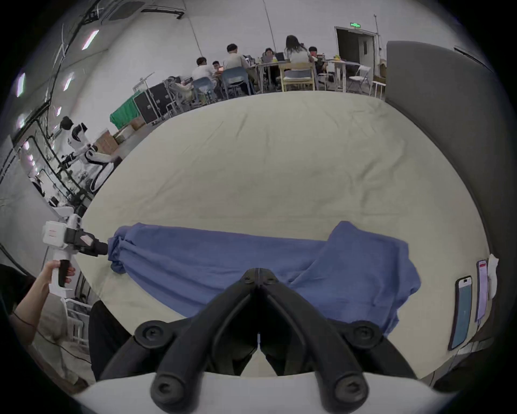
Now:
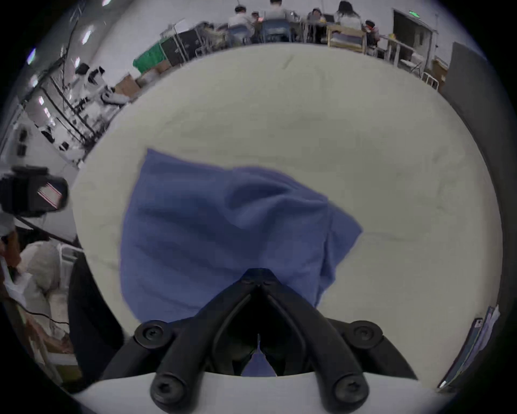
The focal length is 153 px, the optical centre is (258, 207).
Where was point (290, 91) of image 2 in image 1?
[241, 161]
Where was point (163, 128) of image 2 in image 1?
[155, 202]
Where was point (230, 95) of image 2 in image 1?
[200, 171]
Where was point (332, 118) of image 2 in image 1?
[269, 178]
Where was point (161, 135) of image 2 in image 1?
[156, 207]
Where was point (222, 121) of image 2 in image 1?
[198, 195]
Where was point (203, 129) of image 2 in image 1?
[187, 203]
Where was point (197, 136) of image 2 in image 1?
[184, 208]
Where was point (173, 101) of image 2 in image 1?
[157, 176]
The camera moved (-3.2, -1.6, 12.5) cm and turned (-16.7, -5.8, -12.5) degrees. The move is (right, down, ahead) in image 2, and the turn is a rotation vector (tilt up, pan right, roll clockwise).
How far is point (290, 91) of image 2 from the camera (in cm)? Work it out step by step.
Match in image 1: (241, 161)
Lens distortion: too large to triangulate
Depth ~ 25.9 cm
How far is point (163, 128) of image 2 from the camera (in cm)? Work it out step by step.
Match in image 1: (155, 202)
Lens distortion: too large to triangulate
Depth ~ 29.0 cm
